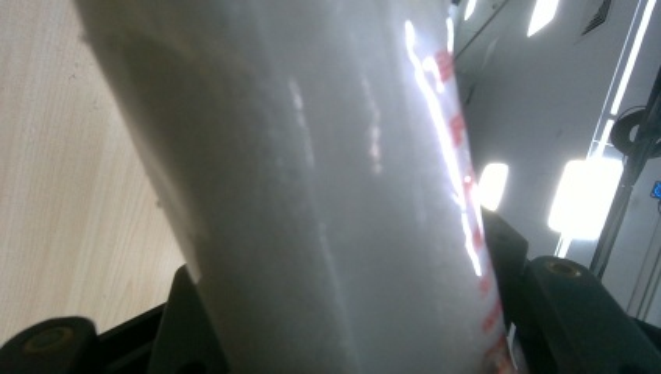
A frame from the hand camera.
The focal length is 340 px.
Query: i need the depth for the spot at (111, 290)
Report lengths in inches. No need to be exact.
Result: 7 inches
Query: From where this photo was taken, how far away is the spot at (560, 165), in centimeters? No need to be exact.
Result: 162 centimeters
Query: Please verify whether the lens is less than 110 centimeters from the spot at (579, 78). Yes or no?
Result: no
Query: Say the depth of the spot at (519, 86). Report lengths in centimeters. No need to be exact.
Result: 171 centimeters
